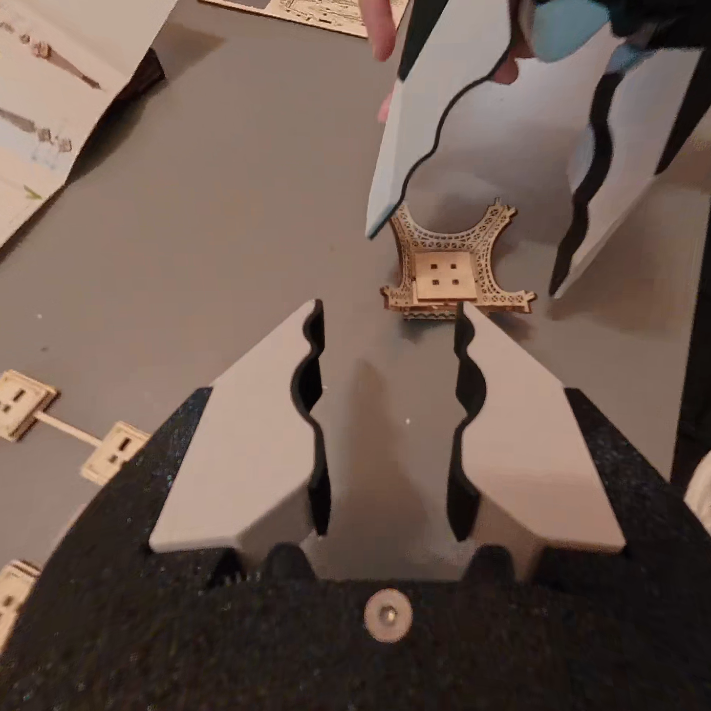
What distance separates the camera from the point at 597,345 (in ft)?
0.670

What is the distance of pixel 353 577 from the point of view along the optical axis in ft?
0.535

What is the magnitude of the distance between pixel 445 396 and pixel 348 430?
0.051 meters

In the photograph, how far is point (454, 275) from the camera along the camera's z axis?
0.660 ft

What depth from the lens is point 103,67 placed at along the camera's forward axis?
10.08 inches

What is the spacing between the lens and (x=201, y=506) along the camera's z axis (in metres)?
0.070

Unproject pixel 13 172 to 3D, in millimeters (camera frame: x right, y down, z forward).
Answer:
(-188, -102, 236)

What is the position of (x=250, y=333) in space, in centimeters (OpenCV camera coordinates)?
(-5.3, -1.2, 20.9)

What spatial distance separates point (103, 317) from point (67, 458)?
0.228 feet

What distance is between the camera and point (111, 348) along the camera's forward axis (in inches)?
8.07

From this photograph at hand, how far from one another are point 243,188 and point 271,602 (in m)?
0.244

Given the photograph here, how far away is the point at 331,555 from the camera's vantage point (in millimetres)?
167

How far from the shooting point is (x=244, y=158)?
259 millimetres

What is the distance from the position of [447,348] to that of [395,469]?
6.8 cm

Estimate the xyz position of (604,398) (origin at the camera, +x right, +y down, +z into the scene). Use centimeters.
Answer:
(12.9, 2.2, 19.2)

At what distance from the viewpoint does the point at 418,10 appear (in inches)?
5.06

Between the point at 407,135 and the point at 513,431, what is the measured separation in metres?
0.125
